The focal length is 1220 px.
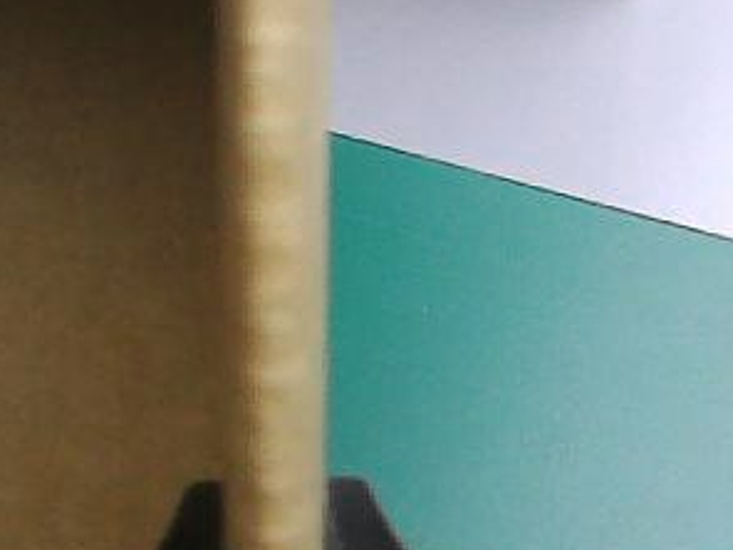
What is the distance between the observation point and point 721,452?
539 mm

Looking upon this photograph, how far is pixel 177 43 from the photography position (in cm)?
17.1

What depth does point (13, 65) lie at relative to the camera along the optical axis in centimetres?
17.0

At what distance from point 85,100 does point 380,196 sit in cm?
48.7

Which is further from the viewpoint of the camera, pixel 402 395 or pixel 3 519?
pixel 402 395

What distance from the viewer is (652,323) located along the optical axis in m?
0.587

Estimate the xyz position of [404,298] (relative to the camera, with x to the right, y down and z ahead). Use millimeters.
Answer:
(19, 12, 607)

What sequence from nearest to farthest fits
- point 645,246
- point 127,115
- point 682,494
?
point 127,115 < point 682,494 < point 645,246

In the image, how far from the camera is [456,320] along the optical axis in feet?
1.952

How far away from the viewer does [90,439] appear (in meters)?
0.173

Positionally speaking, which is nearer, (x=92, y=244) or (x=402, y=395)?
(x=92, y=244)

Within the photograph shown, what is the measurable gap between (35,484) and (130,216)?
0.041 m

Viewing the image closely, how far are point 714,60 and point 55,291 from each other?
182.1 centimetres

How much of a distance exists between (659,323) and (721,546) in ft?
0.378

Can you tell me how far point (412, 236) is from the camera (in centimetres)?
63.4

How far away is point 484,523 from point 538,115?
1.373 m

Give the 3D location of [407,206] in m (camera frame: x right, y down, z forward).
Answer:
(0.021, -0.036, 0.650)

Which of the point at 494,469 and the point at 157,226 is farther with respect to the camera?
the point at 494,469

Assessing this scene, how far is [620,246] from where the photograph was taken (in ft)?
2.038

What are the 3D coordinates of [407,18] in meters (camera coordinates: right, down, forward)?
(0.067, -0.423, 2.019)

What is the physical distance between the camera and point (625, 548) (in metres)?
0.510

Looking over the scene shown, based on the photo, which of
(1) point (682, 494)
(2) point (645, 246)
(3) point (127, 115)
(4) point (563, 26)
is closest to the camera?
(3) point (127, 115)

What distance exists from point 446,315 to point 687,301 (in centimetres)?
11.2
